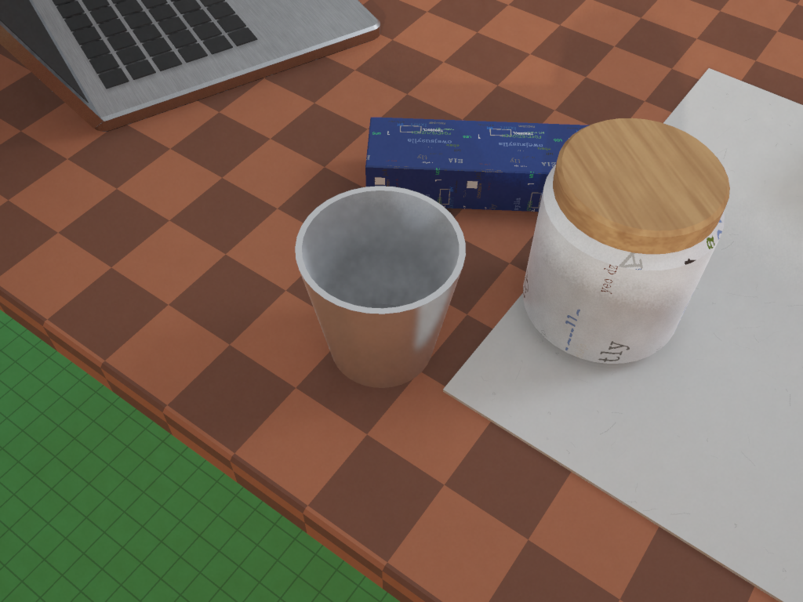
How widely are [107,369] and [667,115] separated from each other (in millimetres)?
393

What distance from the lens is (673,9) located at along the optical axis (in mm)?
628

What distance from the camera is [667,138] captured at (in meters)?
0.38

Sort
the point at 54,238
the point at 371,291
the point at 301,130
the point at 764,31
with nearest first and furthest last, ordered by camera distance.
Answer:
the point at 371,291, the point at 54,238, the point at 301,130, the point at 764,31

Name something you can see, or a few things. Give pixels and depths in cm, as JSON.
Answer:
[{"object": "cup", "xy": [380, 270], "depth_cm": 42.5}]

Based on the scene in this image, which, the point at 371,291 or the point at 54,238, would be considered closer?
the point at 371,291

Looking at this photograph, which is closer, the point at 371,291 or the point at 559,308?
the point at 559,308

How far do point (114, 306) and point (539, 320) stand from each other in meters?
0.23

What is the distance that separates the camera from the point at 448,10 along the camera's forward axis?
0.62m

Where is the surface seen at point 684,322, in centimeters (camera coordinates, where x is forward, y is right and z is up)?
(43.9, 15.4, -1.2)

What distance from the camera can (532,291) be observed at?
419 millimetres

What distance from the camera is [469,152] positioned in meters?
0.47

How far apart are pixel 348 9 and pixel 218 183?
19.0cm

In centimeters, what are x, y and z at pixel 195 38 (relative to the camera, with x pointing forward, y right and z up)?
(57.7, -14.7, 18.8)

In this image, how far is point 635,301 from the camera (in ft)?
1.22

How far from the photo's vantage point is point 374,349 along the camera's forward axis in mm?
375

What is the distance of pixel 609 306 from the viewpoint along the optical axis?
0.38 meters

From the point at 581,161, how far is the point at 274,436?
19.7cm
